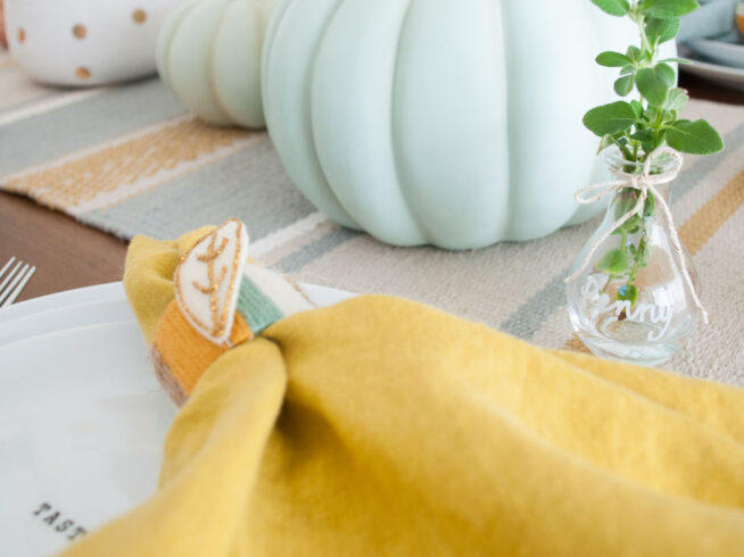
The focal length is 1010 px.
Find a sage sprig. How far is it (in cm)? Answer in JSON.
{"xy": [647, 88], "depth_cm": 45.0}
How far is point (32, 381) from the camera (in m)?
0.46
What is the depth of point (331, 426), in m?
0.38
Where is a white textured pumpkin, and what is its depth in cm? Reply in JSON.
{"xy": [444, 77], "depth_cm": 58.3}
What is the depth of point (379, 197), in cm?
61.8
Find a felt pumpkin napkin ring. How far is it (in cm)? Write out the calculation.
Location: (217, 307)
Endpoints: (162, 383), (248, 234)
Apparent size = √((248 − 162)² + (383 − 234)²) = 172 px
Actual size ≈ 7.1 cm
Depth = focal length × actual size / apparent size = 1010 × 7.1 / 172 = 41.7 cm
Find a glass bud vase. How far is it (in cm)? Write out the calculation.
Location: (634, 269)
Endpoints: (629, 360), (638, 165)
Apparent size = √((638 − 629)² + (360 − 165)²) = 195 px
Actual size ≈ 9.9 cm
Depth = focal length × actual size / apparent size = 1010 × 9.9 / 195 = 51.3 cm
